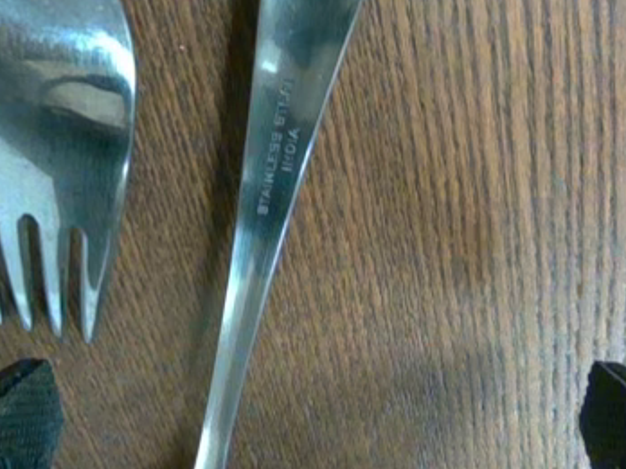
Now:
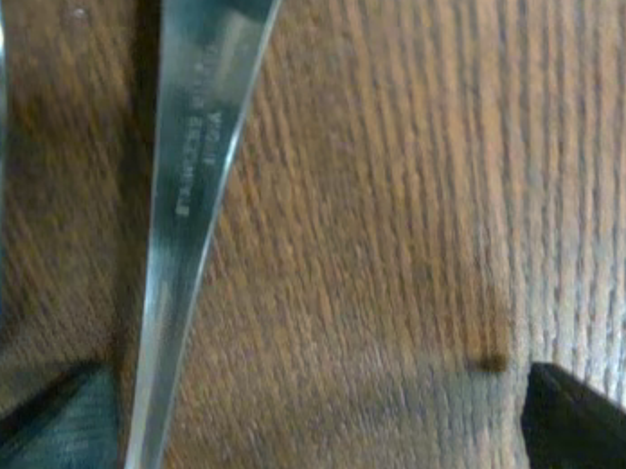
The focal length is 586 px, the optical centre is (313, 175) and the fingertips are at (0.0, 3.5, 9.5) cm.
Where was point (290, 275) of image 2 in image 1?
[346, 268]
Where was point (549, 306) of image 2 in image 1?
[572, 300]
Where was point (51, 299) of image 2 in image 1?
[143, 285]
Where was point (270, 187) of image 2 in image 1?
[332, 192]
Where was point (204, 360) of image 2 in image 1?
[269, 342]
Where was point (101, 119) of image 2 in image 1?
[194, 133]
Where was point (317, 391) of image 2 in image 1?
[366, 372]
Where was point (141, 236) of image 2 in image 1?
[221, 232]
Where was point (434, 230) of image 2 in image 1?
[471, 231]
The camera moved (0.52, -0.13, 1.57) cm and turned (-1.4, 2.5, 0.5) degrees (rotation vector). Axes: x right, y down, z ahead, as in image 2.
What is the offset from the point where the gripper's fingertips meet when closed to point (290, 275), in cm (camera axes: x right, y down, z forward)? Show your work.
In image 1: (346, 268)
Lens distortion: small
Corrected for the turn = (346, 268) rotated by (1.4, -2.5, -0.5) degrees = (321, 253)
Disparity in x = 321 - 290 = 31 px
Pixels from centre = 321 - 313 = 8 px
Depth = (focal length * move right - pixels from centre * move ahead) / disparity = (586 * 0.52 - 8 * 1.57) / 31 = (304.72 - 12.56) / 31 = 292.16 / 31 = 9.4 cm
Right of the camera = (x - centre x) * depth / focal length = (290 - 313) * 9.4 / 586 = -0.4 cm
Down from the camera = (y - centre y) * depth / focal length = (275 - 175) * 9.4 / 586 = 1.6 cm
From the fingertips = (right, down, depth) - fingertips = (-0.4, 1.6, 9.4) - (0.0, 3.5, 9.5) = (-0.4, -1.9, -0.1) cm
Would closing now pinch that exact spot? maybe
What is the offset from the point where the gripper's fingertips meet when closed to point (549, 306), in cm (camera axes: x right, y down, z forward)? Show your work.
In image 1: (572, 300)
Lens distortion: small
Corrected for the turn = (572, 300) rotated by (1.4, -2.5, -0.5) degrees = (542, 281)
Disparity in y = 281 - 306 = -25 px
Pixels from centre = 281 - 175 = 106 px
Depth = (focal length * move down - pixels from centre * move ahead) / disparity = (586 * (-0.13) - 106 * 1.57) / (-25) = (-76.18 - 166.42) / (-25) = -242.6 / (-25) = 9.7 cm
Right of the camera = (x - centre x) * depth / focal length = (549 - 313) * 9.7 / 586 = 3.9 cm
Down from the camera = (y - centre y) * depth / focal length = (306 - 175) * 9.7 / 586 = 2.2 cm
From the fingertips = (right, down, depth) - fingertips = (3.9, 2.2, 9.7) - (0.0, 3.5, 9.5) = (3.9, -1.3, 0.2) cm
Would closing now pinch that exact spot? maybe
